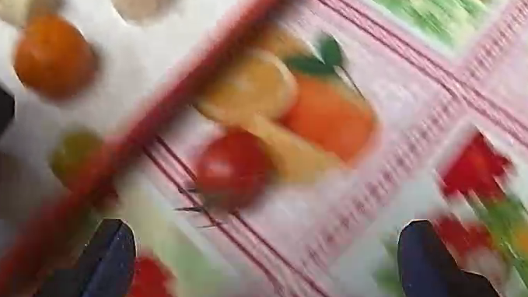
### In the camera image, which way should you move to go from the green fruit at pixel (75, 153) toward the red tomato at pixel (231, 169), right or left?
Right.

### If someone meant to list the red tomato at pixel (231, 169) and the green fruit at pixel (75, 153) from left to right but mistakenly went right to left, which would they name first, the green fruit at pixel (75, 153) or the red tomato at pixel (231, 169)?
The red tomato.

